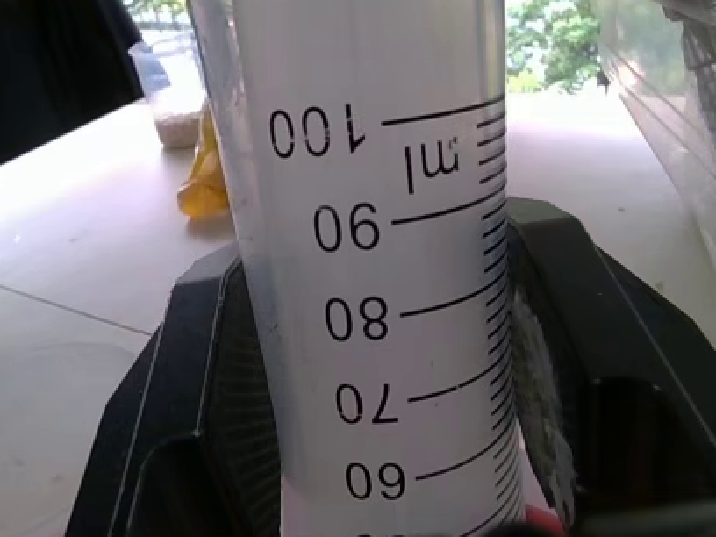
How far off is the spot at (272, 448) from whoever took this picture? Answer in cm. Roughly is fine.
Around 8 cm
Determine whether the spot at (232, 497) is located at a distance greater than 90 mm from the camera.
Nope
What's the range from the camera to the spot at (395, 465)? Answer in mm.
Around 85 mm
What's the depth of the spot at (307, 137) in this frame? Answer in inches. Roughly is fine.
Around 3 in
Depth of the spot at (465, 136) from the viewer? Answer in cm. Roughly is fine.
Around 7 cm
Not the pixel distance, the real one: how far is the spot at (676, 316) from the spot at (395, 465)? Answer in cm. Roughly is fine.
Around 4 cm
